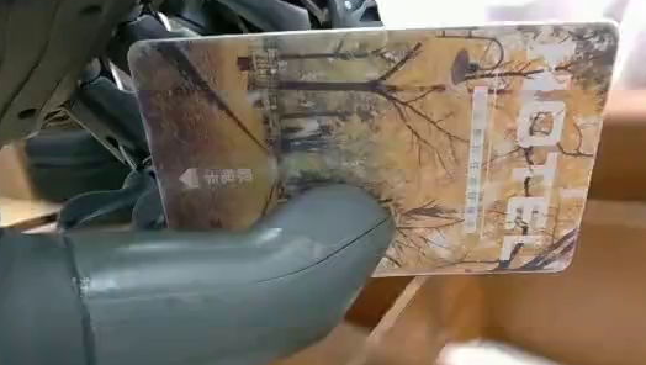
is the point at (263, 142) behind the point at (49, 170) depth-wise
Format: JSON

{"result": false}

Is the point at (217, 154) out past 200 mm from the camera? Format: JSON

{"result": false}

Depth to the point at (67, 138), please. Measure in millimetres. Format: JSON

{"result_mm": 783}

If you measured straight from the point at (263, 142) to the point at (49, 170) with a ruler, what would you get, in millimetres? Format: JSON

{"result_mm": 831}

